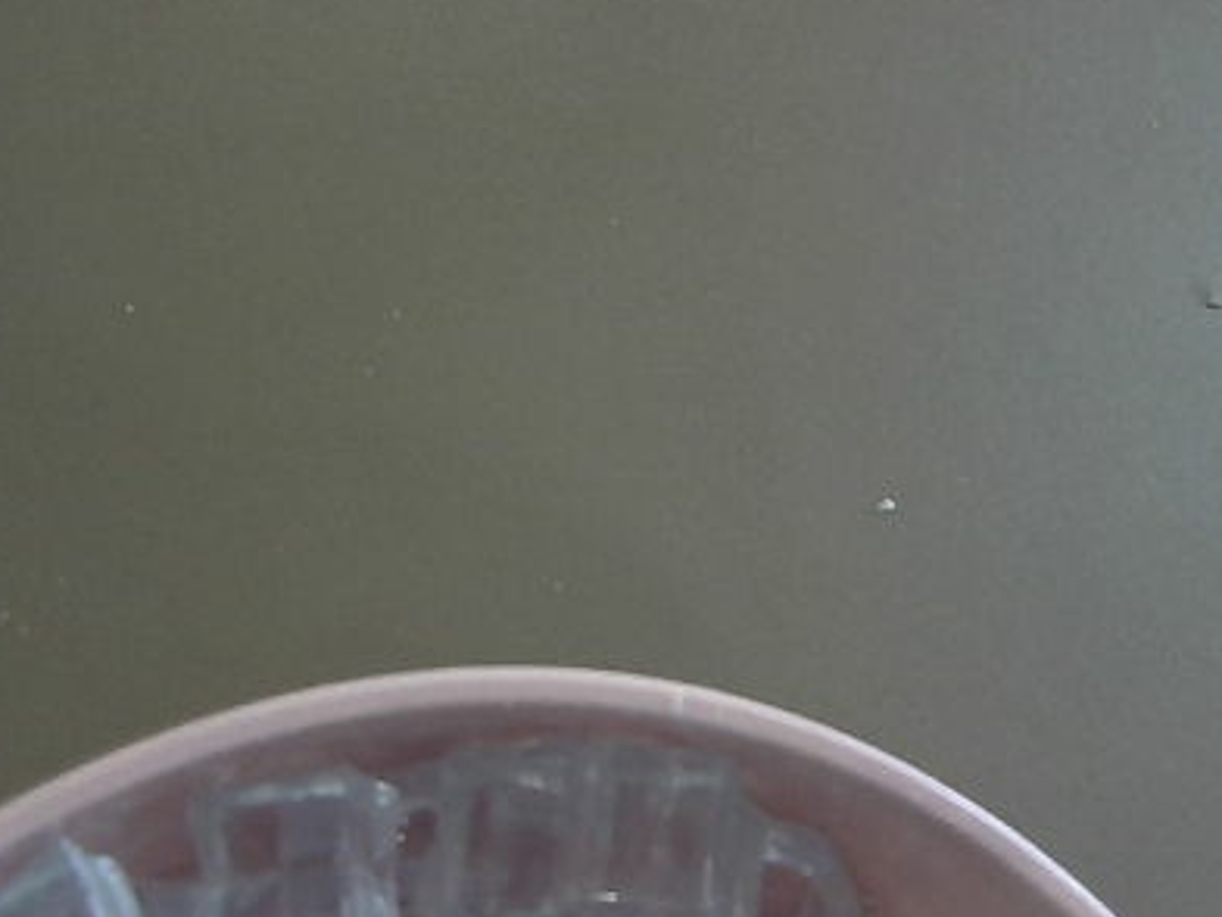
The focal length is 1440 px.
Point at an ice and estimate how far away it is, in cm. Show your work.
Position in the image: (300, 912)
Opposite edges: (210, 885), (394, 878)
Span in pixels = √((394 − 210)² + (885 − 878)²) = 184 px
Actual span ≈ 2.2 cm
Depth = focal length × actual span ÷ span in pixels = 1440 × 2.2 ÷ 184 = 17.2 cm
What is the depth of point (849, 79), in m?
0.28
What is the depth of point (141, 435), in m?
0.24
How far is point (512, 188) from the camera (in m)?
0.26
